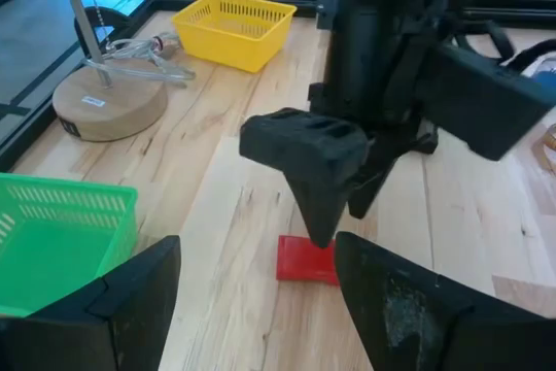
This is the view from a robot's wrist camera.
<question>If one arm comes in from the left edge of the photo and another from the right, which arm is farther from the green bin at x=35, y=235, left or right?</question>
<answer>right</answer>
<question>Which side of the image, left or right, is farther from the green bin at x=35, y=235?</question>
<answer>right</answer>
